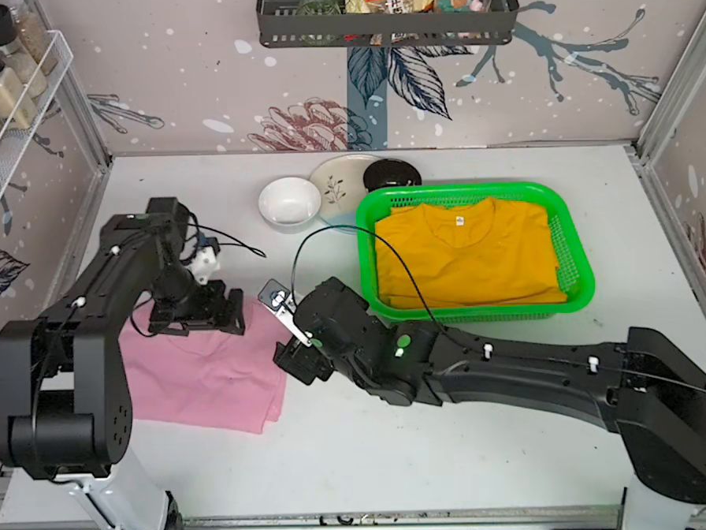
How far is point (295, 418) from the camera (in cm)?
86.6
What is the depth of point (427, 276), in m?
0.991
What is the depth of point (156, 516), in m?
0.643
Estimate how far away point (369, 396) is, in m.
0.893
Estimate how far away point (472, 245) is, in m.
1.034
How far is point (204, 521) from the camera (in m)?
0.799
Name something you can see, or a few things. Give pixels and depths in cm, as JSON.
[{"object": "green plastic basket", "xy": [576, 278], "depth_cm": 94.7}]
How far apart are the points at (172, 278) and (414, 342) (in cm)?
33.4
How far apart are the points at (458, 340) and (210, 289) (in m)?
0.390
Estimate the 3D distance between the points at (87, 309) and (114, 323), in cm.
6.5
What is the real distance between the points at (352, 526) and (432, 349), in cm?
37.4
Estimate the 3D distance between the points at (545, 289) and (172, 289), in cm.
60.4
